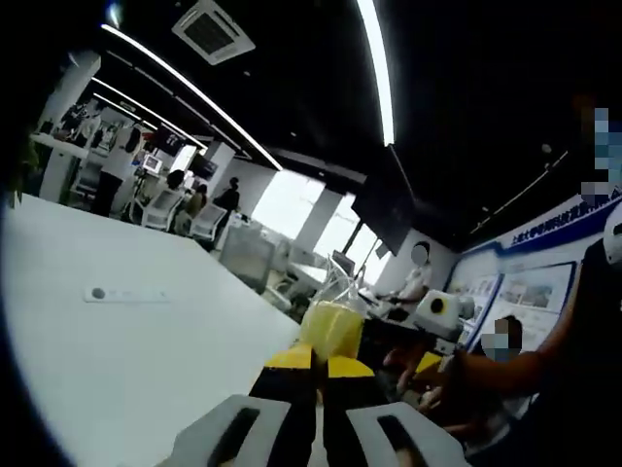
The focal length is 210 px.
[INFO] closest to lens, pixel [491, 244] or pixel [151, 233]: Pixel [151, 233].
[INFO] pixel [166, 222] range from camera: 1.94 m.
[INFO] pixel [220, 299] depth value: 0.64 m.
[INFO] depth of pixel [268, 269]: 1.57 m.
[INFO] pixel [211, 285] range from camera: 0.69 m.
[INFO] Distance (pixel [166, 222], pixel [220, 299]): 2.06 m.
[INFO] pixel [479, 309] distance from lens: 1.78 m.
